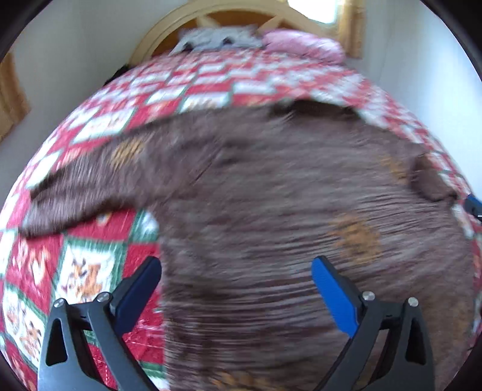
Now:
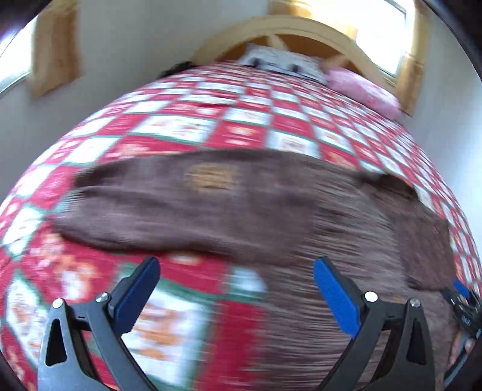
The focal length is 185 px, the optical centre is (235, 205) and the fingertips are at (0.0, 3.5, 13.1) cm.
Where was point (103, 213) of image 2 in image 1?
[52, 208]
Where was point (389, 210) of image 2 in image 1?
[320, 132]
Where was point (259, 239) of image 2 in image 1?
[160, 183]
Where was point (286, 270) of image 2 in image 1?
[183, 202]
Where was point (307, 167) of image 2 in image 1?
[212, 115]
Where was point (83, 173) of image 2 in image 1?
[38, 185]
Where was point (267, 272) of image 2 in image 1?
[166, 208]
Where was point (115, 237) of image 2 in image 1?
[58, 221]
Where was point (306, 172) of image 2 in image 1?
[209, 118]
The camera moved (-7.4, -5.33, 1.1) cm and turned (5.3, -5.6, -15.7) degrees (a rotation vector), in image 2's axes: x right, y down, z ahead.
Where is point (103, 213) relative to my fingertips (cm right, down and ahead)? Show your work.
Match in image 1: (52, 208)
Lens distortion: too large to triangulate
Depth ~ 16.3 cm
Right of the camera ~ -14.3 cm
Down from the camera ~ 0.9 cm
From the fingertips = (right, down, depth) - fingertips = (-14.3, 0.9, 16.3) - (0.0, 3.5, 13.1) = (-14.3, -2.6, 3.2) cm
Would the fingertips close on that exact spot? no
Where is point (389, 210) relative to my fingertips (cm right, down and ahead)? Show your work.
Match in image 1: (320, 132)
Lens distortion: too large to triangulate
Depth ~ 20.6 cm
Right of the camera ~ 23.1 cm
Down from the camera ~ 0.8 cm
From the fingertips = (right, down, depth) - fingertips = (23.1, 0.8, 20.6) - (0.0, 3.5, 13.1) = (23.1, -2.7, 7.5) cm
Would the fingertips close on that exact spot? no
